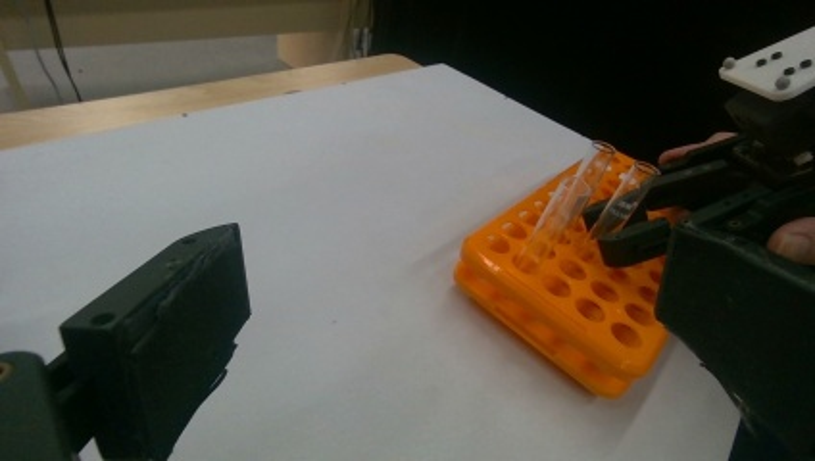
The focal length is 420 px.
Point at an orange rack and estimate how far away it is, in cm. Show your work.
Position in the image: (575, 306)
Edges: (503, 211), (651, 368)
Size in the image = sqrt((651 - 503)^2 + (368 - 211)^2) = 216 px
Physical size ≈ 13.1 cm
Depth = focal length * physical size / size in the image = 420 * 13.1 / 216 = 25.5 cm
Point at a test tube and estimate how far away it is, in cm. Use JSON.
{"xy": [637, 177], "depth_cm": 27.7}
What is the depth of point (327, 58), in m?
1.943
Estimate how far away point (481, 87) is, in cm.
60.4
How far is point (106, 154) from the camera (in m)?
0.344
